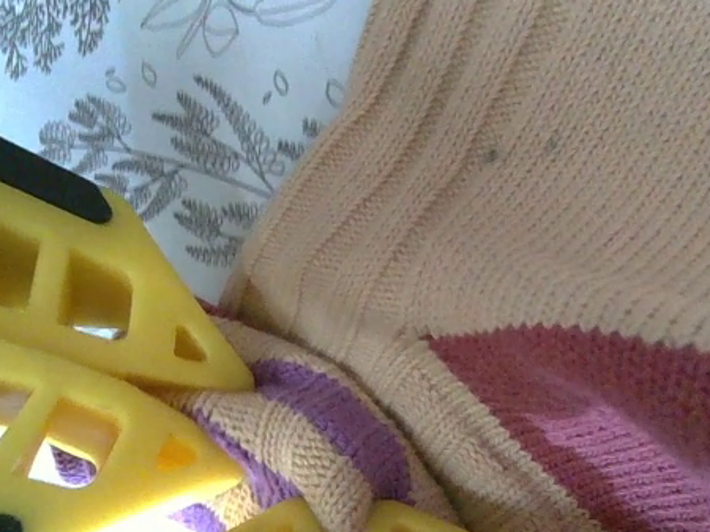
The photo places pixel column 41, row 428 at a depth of 0.074 m.
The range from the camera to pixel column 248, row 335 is 0.106 m.
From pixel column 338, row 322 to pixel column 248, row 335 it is 0.017 m.
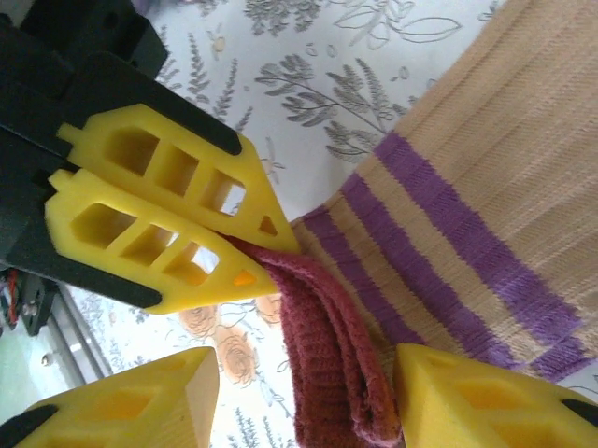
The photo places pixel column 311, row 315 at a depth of 0.096 m.
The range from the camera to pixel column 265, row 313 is 0.174 m.
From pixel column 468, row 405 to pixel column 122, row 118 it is 0.091 m.
